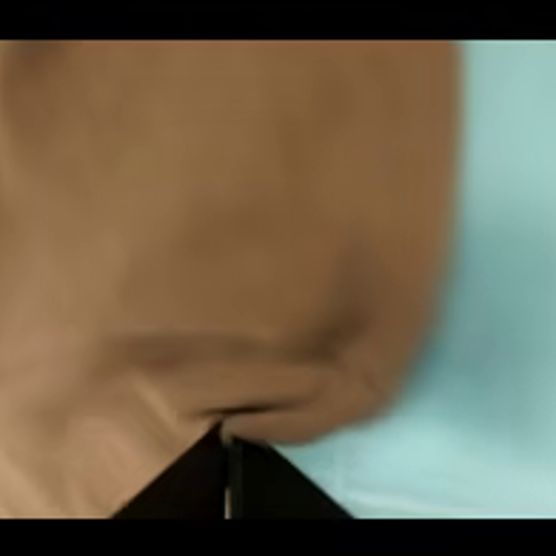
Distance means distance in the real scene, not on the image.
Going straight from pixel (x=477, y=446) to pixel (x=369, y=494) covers 3.5 centimeters.
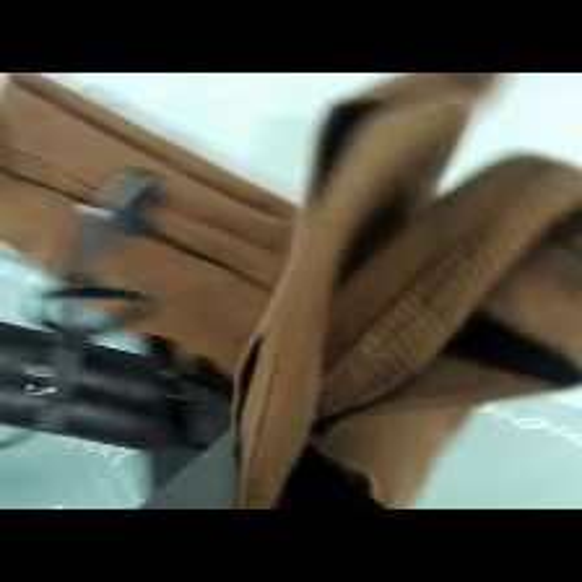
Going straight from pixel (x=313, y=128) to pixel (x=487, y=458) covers 27.1 centimeters.
